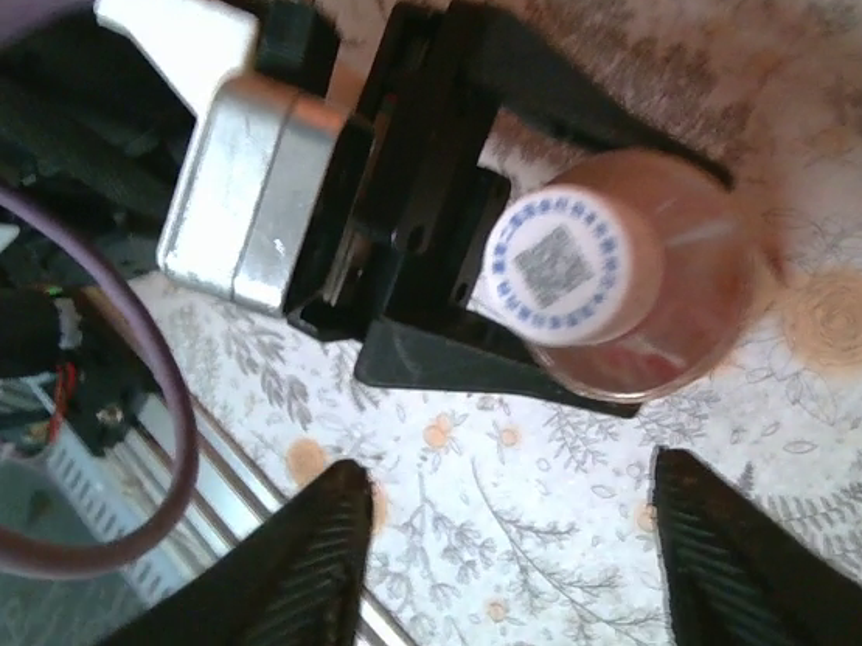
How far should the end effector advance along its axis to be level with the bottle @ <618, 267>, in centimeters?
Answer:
around 2.3 cm
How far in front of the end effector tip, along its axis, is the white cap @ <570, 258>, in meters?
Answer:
around 0.027 m
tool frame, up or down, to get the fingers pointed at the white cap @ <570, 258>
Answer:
up
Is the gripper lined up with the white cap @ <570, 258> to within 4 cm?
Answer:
yes
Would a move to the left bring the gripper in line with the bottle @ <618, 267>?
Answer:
no
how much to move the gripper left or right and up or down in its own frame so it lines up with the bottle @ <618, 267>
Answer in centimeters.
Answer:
1.9 cm right / 2.7 cm up
